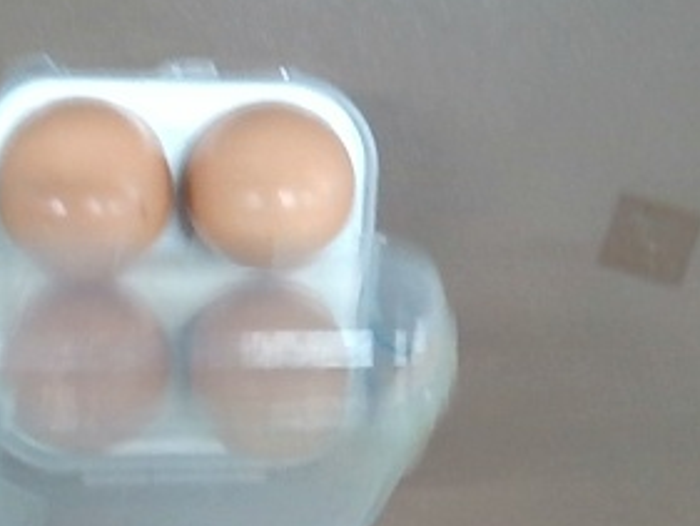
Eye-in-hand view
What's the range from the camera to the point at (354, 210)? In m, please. The point at (354, 210) sits about 0.234 m away.
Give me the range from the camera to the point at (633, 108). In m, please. I'd estimate 0.298 m.
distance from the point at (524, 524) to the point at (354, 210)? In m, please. It's about 0.141 m.
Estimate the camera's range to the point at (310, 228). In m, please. Somewhere near 0.227 m.
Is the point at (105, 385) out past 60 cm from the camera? no
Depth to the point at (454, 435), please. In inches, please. Maybe 12.1 in.
